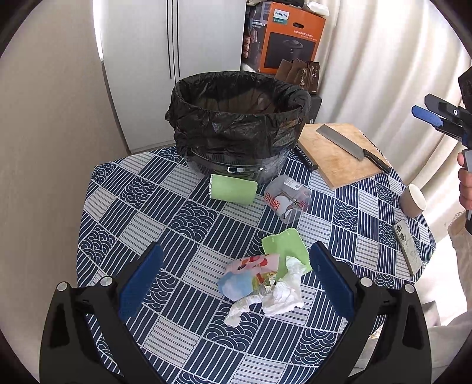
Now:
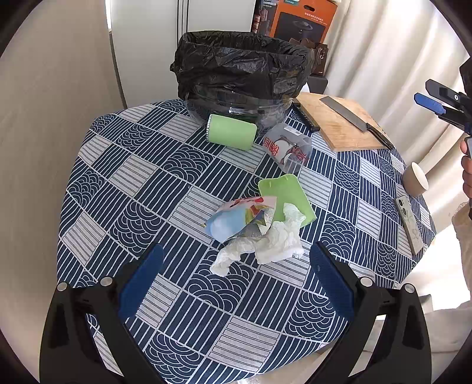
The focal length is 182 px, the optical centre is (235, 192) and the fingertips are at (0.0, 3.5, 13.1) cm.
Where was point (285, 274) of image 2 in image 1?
[290, 317]
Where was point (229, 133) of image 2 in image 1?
[231, 192]
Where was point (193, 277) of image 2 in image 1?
[210, 327]
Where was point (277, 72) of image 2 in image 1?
[276, 132]
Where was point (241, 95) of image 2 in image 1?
[240, 158]
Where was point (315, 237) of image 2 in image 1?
[315, 282]
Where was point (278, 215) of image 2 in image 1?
[281, 270]
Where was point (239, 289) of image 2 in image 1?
[250, 333]
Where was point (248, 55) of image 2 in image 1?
[245, 119]
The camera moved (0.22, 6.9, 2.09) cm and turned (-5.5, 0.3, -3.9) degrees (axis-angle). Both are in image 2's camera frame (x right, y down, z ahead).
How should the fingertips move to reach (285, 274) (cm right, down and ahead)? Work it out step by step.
In image 1: (290, 317)
Lens distortion: too large to triangulate
Depth by eye ~ 23.8 cm
Right of the camera ~ 7.3 cm
Down from the camera ~ 12.0 cm
Offset = (right, down, depth) - fingertips = (7.3, 12.0, 23.8) - (0.0, 3.5, 13.1) = (7.3, 8.5, 10.7) cm
Between the fingers? no
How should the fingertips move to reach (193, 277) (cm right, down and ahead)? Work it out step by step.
In image 1: (210, 327)
Lens distortion: too large to triangulate
Depth by eye ~ 22.3 cm
Right of the camera ~ -5.7 cm
Down from the camera ~ 11.6 cm
Offset = (right, down, depth) - fingertips = (-5.7, 11.6, 22.3) - (0.0, 3.5, 13.1) = (-5.7, 8.1, 9.2) cm
Between the fingers? no
